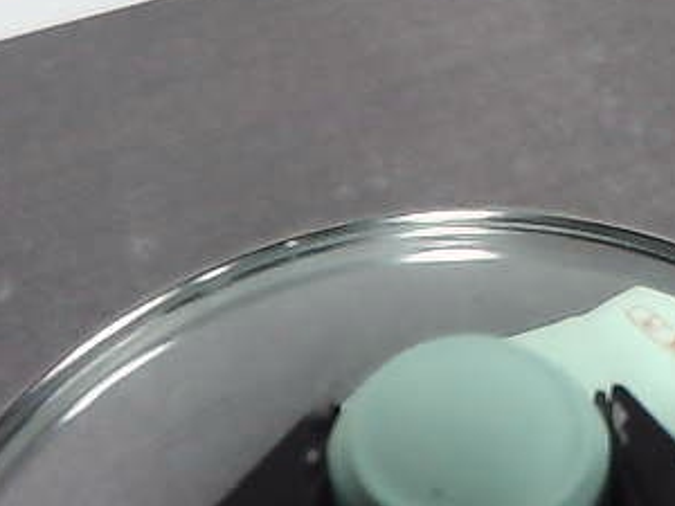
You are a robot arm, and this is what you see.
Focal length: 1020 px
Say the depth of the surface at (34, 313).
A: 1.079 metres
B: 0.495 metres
B
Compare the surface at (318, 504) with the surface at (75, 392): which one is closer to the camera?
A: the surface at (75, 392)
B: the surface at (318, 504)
B
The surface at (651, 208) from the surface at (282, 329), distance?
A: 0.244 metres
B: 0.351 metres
B
